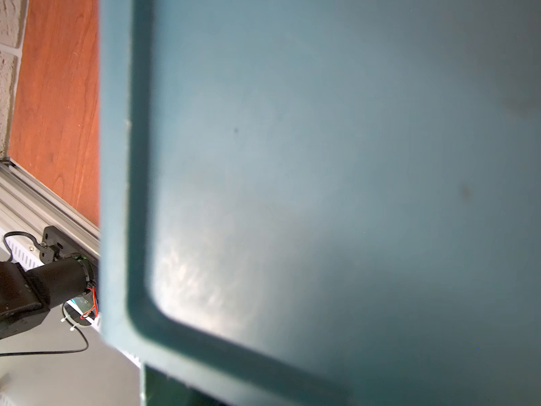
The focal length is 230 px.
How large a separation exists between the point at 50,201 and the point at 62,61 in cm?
21.2

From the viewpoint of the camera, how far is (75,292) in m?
0.36

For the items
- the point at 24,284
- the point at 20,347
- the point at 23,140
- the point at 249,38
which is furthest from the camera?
the point at 20,347

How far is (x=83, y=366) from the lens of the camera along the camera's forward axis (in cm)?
42.4

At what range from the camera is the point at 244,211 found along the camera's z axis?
0.141 ft

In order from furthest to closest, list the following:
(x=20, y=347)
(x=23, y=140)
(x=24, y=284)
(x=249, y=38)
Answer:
1. (x=20, y=347)
2. (x=23, y=140)
3. (x=24, y=284)
4. (x=249, y=38)

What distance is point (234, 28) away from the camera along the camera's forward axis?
3.9 cm

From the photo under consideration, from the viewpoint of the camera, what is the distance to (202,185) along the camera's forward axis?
0.147 feet

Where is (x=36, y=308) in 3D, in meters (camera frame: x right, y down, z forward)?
(-0.320, 0.136, 0.329)

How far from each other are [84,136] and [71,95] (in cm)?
5.8

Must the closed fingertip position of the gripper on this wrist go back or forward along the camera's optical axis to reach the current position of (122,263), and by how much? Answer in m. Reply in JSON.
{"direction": "back", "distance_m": 0.043}

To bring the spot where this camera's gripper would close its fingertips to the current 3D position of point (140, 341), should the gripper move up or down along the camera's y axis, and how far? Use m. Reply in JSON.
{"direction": "up", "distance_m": 0.020}

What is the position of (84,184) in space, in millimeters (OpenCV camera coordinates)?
(-292, -27, 372)

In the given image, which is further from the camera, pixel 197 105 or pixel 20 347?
pixel 20 347

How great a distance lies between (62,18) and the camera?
0.34 m

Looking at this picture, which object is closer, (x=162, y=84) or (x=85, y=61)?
(x=162, y=84)

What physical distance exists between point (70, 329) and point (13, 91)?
38.5 cm

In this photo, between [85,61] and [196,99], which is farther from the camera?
[85,61]

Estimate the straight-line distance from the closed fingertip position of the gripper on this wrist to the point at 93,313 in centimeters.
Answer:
43.5

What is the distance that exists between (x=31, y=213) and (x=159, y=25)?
1.806ft

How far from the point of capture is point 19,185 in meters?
0.42

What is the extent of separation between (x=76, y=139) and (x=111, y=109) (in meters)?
0.42

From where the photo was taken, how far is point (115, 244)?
2.05 inches

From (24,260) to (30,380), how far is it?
24.4cm

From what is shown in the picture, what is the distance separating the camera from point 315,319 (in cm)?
4.2

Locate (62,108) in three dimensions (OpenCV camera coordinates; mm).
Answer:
(-320, -136, 363)

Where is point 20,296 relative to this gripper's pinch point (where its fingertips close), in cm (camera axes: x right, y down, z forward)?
(-33.8, 6.7, 22.5)
